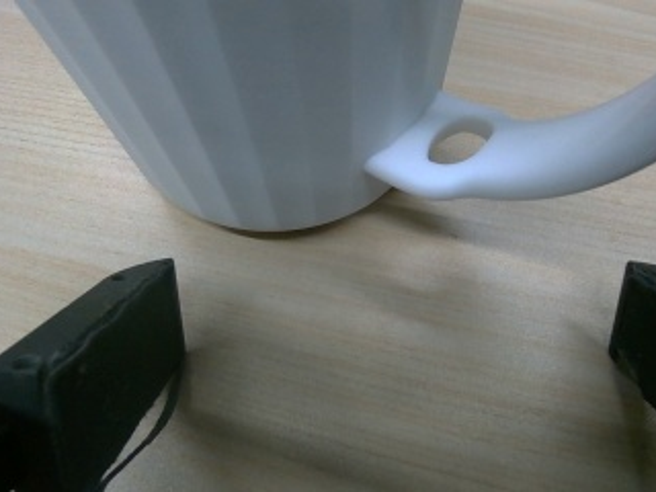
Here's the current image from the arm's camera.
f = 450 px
Taking depth into account, point column 474, row 452 and point column 386, row 130 are 0.07 m apart.
The real-world distance between point column 199, row 257 and point column 304, row 335 is approximately 0.03 m.
Relative to the camera, point column 304, row 335 sits at a depth of 0.10 m.
The distance between the lens and point column 386, row 130 is 0.09 m.
Depth-wise, of point column 529, row 454 and point column 640, row 183, the nearer is point column 529, row 454.
Relative to the camera, point column 199, row 257 sits at a depth of 0.11 m.
